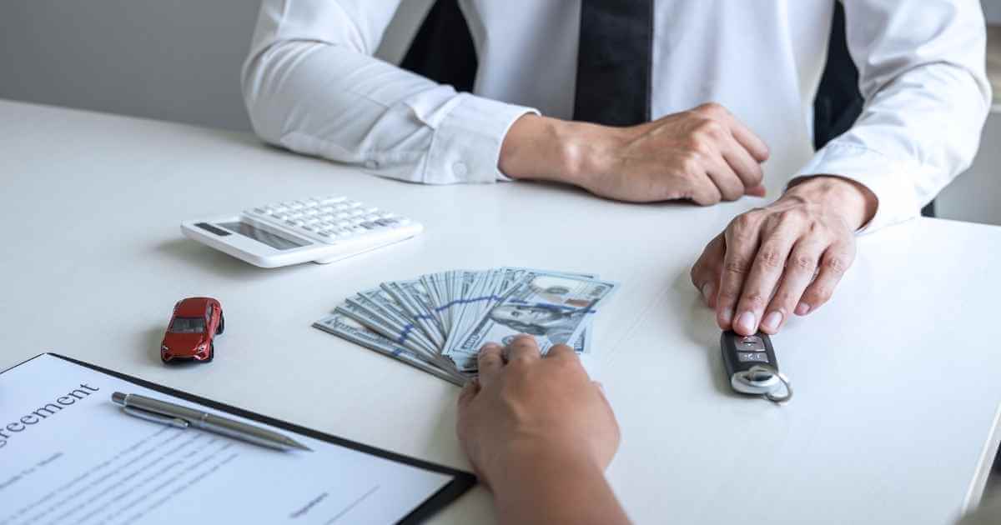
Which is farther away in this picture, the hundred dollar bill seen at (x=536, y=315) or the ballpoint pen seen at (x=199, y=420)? The hundred dollar bill
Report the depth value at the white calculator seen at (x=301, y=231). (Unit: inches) About 44.9 inches
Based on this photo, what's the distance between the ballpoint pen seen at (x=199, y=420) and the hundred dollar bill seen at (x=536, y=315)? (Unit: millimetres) About 254 millimetres
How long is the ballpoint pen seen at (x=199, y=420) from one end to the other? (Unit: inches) About 4.7 inches
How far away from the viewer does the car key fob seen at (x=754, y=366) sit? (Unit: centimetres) About 93.8 centimetres
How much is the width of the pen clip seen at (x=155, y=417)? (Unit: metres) About 0.005 metres
